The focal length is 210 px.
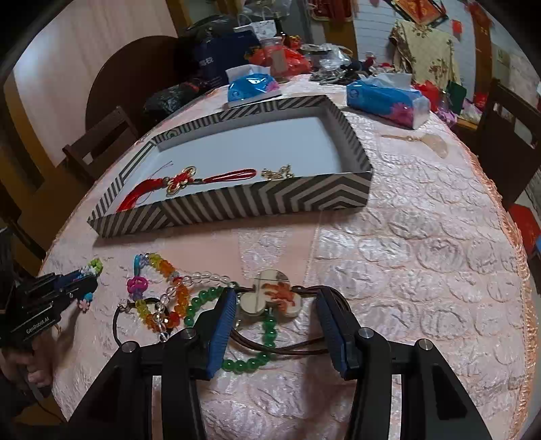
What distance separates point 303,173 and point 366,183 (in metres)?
0.075

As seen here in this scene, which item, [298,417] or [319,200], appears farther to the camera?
[319,200]

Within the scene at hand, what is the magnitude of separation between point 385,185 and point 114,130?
3.663ft

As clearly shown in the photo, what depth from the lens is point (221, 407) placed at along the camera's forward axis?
91 millimetres

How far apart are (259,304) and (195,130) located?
33.5 cm

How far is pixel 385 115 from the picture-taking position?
10.00 inches

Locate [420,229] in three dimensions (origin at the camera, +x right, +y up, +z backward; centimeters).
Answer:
(11.7, 0.8, -13.5)

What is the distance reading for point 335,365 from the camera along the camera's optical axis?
7.1 centimetres

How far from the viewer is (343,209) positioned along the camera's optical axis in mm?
163

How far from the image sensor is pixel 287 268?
14.1cm

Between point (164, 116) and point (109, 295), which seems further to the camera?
point (164, 116)

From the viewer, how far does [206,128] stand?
317 mm

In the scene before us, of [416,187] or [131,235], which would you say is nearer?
[416,187]

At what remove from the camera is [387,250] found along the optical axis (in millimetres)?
132

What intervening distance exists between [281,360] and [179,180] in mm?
229

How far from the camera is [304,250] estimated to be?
147mm

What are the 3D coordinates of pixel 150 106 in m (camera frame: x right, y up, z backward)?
(-0.553, 0.607, -0.685)

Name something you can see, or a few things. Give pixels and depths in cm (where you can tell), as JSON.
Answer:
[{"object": "pale comb", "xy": [436, 144], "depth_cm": 20.0}, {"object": "small gold trinket", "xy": [278, 175]}, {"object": "round green bead bracelet", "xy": [250, 362]}]
